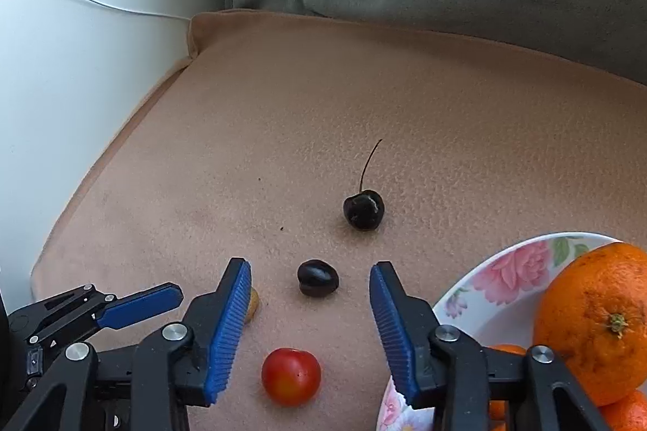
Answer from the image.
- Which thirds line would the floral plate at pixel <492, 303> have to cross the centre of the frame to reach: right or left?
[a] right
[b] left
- b
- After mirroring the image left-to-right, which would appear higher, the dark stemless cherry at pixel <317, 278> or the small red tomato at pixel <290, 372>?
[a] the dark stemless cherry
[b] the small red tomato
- a
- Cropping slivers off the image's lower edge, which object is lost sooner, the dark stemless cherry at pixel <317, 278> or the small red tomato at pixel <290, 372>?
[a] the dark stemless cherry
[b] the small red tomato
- b
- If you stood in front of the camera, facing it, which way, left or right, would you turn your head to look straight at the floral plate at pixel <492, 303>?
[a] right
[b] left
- b
